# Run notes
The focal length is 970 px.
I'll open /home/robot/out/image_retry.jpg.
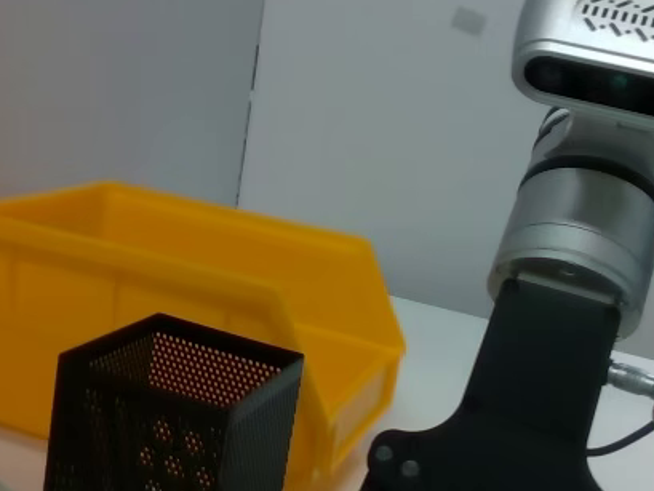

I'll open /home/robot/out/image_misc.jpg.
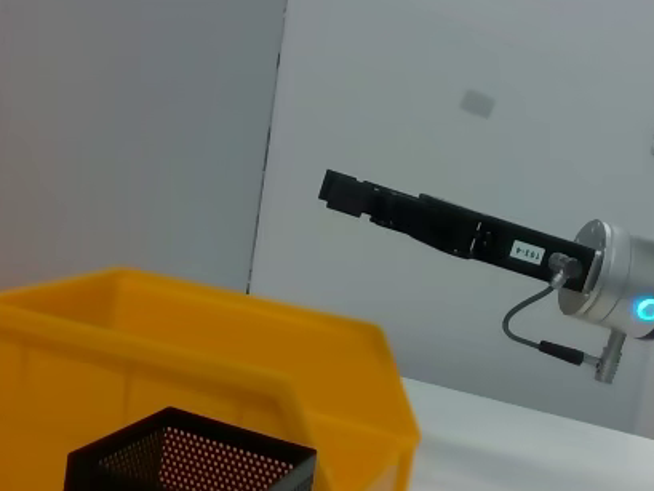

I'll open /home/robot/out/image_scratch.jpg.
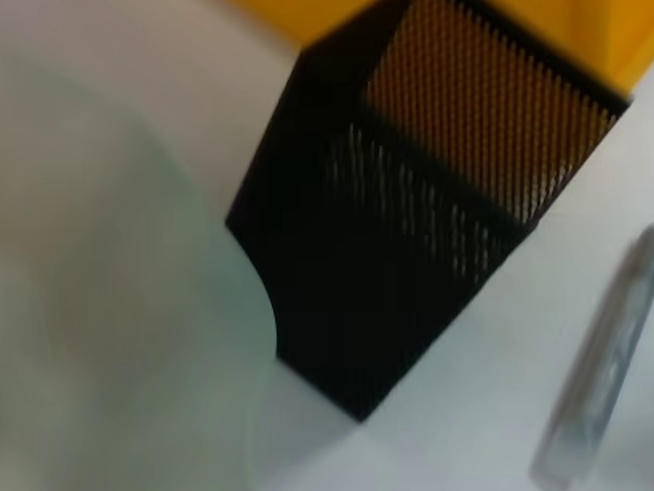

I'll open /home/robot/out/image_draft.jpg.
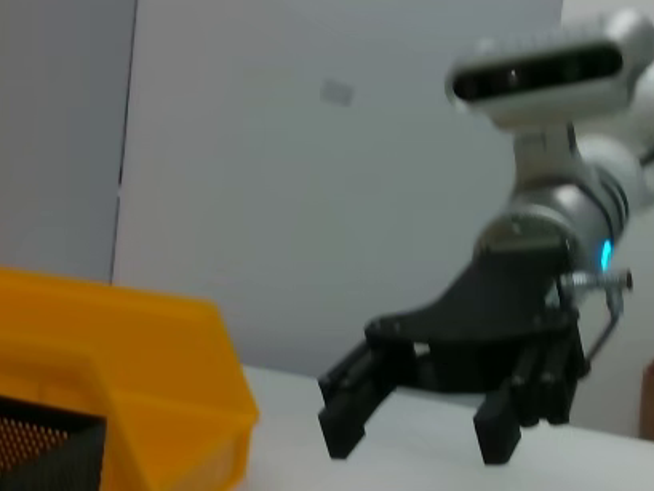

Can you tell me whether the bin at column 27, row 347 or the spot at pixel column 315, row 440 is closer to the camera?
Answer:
the bin at column 27, row 347
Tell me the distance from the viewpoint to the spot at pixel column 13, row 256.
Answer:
793 mm
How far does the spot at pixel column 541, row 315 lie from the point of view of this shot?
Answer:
433 mm
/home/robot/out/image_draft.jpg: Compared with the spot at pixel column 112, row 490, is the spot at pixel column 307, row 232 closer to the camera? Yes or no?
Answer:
no
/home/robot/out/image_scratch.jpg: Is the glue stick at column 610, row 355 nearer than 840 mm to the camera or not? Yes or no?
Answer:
yes
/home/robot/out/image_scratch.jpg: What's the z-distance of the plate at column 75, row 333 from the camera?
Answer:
283 mm
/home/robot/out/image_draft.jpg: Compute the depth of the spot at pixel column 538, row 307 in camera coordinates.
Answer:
441 mm
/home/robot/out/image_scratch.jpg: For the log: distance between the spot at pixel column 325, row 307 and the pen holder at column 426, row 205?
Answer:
59 mm
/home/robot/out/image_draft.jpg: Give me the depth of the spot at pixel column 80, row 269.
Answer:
900 mm
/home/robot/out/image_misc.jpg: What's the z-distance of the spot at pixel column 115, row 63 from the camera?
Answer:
703 mm
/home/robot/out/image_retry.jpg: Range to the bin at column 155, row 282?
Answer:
482 mm
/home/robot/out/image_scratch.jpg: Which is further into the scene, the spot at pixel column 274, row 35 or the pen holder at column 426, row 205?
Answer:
the spot at pixel column 274, row 35
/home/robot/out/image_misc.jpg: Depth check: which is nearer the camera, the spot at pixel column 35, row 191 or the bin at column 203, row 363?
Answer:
the bin at column 203, row 363
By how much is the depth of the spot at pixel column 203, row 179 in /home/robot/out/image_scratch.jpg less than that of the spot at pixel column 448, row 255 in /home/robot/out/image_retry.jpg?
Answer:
630 mm
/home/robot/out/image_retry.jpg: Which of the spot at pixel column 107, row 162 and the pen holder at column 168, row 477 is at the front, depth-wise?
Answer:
the pen holder at column 168, row 477
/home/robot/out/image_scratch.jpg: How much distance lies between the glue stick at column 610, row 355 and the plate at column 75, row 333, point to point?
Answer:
190 mm
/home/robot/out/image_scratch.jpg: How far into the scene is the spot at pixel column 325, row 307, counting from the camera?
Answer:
292 mm
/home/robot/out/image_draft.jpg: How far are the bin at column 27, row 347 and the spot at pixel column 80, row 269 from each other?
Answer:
477 mm
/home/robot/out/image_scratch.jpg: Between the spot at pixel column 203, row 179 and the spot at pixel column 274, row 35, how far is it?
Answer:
96 mm
